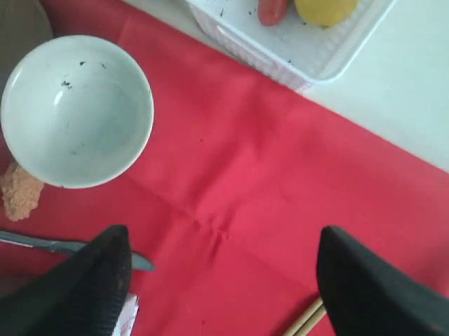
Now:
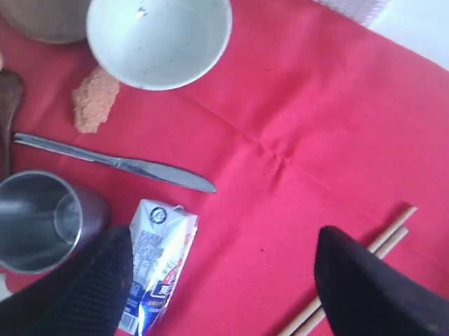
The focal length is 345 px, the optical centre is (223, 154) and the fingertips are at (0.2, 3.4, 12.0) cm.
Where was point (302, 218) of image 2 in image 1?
[241, 290]
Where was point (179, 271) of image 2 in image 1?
out of view
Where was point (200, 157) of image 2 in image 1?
[136, 236]
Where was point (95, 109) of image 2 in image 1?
[24, 198]
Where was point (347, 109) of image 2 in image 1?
[282, 178]
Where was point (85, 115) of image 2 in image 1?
[13, 206]
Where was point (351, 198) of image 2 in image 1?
[287, 267]
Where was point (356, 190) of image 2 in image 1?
[291, 259]
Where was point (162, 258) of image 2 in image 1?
out of view
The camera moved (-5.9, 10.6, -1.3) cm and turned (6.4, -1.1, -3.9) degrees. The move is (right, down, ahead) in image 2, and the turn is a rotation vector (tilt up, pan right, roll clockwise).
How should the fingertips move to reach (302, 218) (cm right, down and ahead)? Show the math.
Match in image 1: (241, 290)
Lens distortion: small
With the camera's turn undone = (241, 290) rotated by (-6.4, 1.1, 3.9) degrees = (238, 338)
Parallax in y = 338 − 218 = 120 px
Pixels from centre = 338 − 154 = 184 px
Depth = (focal length × move down − pixels from centre × move ahead) / parallax = (345 × 10.6 − 184 × (-1.3)) / 120 = (3657 − (-239.2)) / 120 = 3896.2 / 120 = 32.5 cm
Right of the camera = (x − centre x) × depth / focal length = (302 − 223) × 32.5 / 345 = 7.4 cm
Down from the camera = (y − centre y) × depth / focal length = (218 − 154) × 32.5 / 345 = 6.0 cm
Offset = (right, down, depth) − fingertips = (7.4, 6.0, 32.5) − (0.2, 3.4, 12.0) = (7.2, 2.6, 20.5) cm
Would the fingertips close on that exact spot? no
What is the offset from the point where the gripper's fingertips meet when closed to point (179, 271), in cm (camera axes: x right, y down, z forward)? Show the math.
Match in image 1: out of view, so can't triangulate
Estimated depth ≈ 31.0 cm
Right of the camera = (x − centre x) × depth / focal length = (179 − 223) × 31.0 / 345 = -4.0 cm
Down from the camera = (y − centre y) × depth / focal length = (271 − 154) × 31.0 / 345 = 10.5 cm
Offset = (right, down, depth) − fingertips = (-4.0, 10.5, 31.0) − (0.2, 3.4, 12.0) = (-4.2, 7.1, 19.0) cm
Would the fingertips close on that exact spot? no
